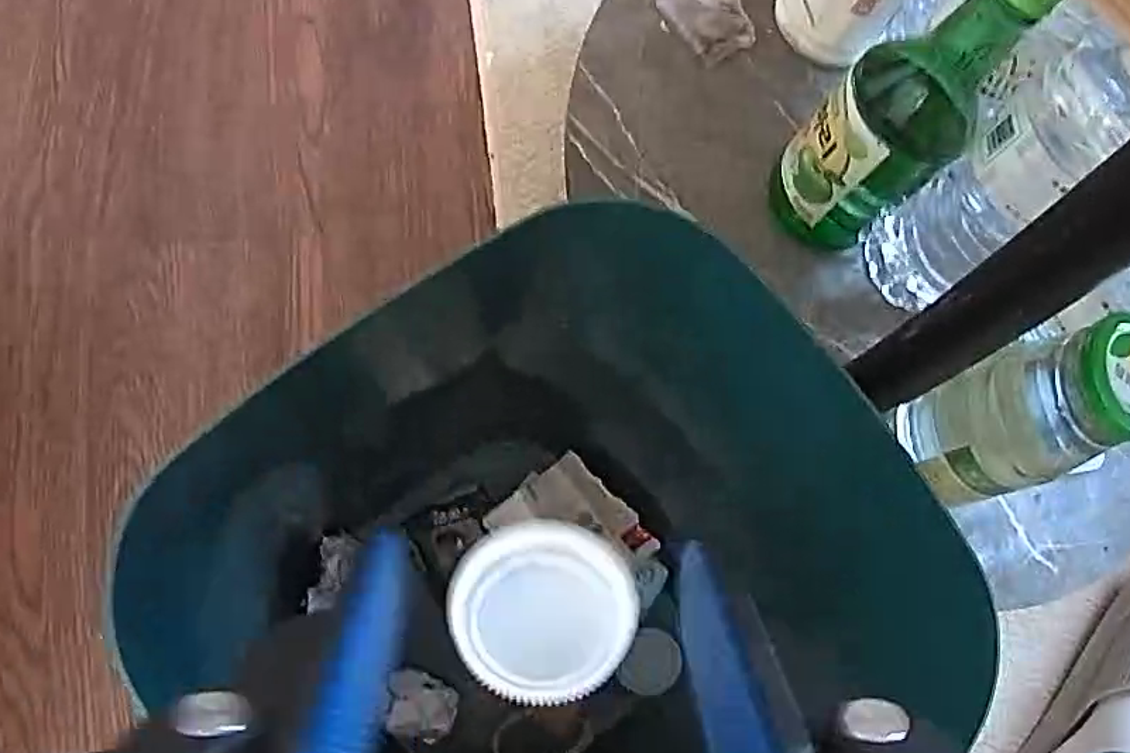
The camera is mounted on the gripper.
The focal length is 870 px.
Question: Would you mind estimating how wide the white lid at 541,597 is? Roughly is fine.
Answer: 3 cm

